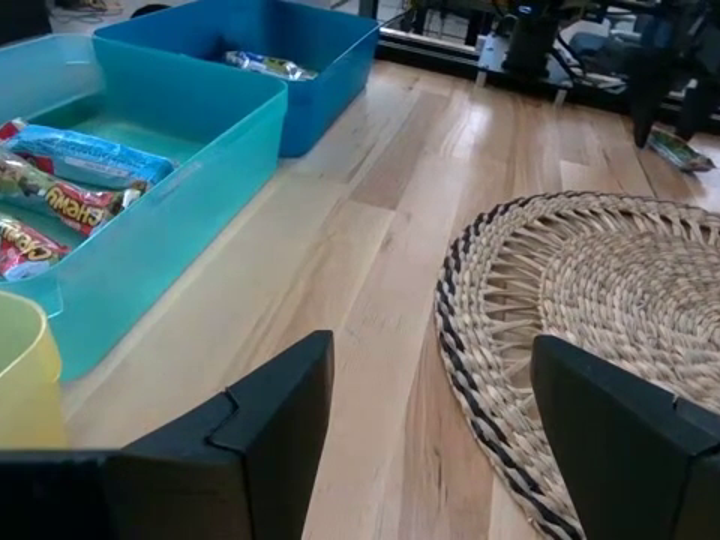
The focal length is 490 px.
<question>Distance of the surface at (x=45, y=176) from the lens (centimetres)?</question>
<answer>Approx. 31.4 cm</answer>
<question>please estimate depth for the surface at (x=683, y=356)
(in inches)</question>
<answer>Approx. 10.5 in</answer>
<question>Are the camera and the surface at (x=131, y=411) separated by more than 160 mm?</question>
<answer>Yes</answer>
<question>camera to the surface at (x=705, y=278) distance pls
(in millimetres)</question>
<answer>Approx. 333 mm</answer>
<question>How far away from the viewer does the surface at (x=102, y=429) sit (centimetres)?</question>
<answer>Approx. 20.9 cm</answer>
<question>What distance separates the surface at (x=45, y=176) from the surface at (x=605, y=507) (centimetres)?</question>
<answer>Approx. 34.7 cm</answer>
